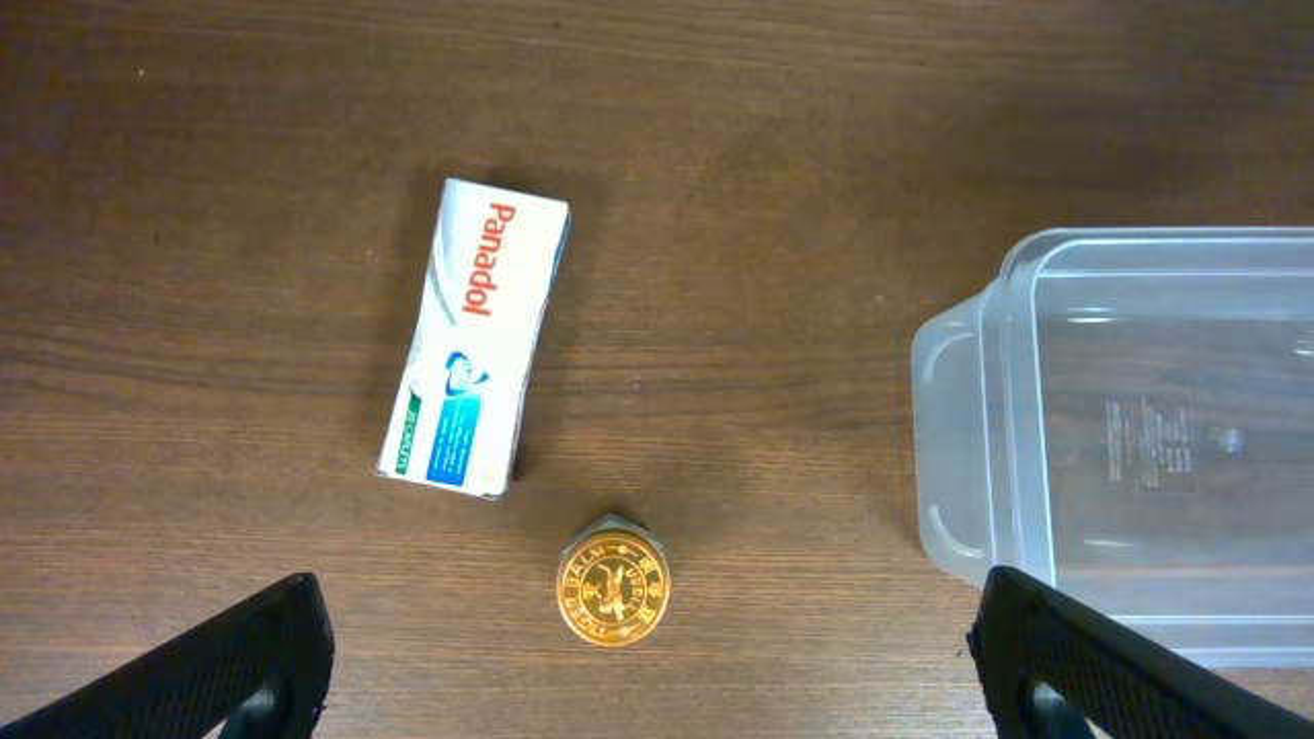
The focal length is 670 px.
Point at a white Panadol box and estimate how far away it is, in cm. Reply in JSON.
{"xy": [499, 237], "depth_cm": 26.7}
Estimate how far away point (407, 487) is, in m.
0.282
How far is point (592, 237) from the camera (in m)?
0.300
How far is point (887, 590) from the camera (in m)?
0.288
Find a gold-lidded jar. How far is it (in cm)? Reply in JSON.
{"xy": [612, 573], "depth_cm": 23.1}
